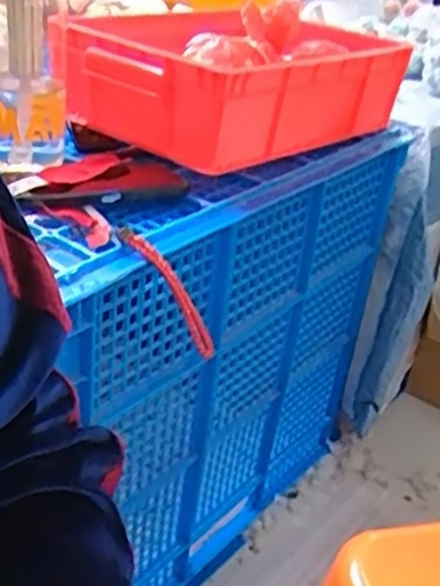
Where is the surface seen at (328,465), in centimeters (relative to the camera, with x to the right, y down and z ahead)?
(16.5, 26.2, 116.9)

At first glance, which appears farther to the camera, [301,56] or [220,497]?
[220,497]

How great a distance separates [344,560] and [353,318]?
0.50m

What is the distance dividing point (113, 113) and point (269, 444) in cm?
46.3

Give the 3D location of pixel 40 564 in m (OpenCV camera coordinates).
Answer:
(-0.070, 0.106, 0.291)

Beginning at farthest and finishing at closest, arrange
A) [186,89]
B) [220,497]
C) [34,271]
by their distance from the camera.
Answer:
1. [220,497]
2. [186,89]
3. [34,271]

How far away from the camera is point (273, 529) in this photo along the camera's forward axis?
3.471 ft

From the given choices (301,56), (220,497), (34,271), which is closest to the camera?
(34,271)

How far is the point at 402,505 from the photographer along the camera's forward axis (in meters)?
1.15

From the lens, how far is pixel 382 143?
0.92 metres

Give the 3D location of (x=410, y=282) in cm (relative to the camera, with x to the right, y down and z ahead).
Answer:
(24.4, -1.2, 101.7)

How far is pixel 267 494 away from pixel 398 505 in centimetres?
21.8

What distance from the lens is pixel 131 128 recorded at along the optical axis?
76.7cm

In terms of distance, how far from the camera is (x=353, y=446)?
1.20 m

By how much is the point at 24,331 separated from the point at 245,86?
45.1cm

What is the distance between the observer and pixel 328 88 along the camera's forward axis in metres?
0.83

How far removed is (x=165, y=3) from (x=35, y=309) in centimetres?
98.2

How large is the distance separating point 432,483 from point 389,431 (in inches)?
4.74

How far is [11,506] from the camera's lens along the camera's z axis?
300mm

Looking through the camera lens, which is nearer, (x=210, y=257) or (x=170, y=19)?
(x=210, y=257)

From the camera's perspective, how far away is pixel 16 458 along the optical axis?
310mm

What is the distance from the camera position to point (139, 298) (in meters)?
0.65

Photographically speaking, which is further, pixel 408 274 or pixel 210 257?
pixel 408 274
